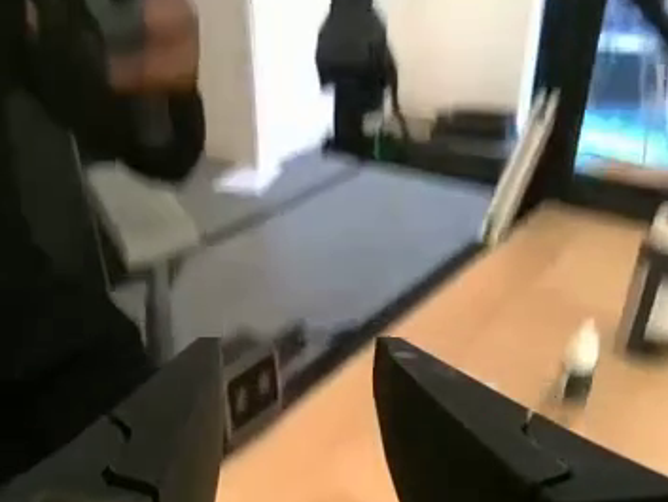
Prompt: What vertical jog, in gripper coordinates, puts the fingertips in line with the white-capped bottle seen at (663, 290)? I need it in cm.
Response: Shift 9.4 cm down.

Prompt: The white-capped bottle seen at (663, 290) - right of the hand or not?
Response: Yes

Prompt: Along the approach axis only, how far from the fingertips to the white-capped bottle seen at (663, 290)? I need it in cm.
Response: About 24.4 cm, forward only.

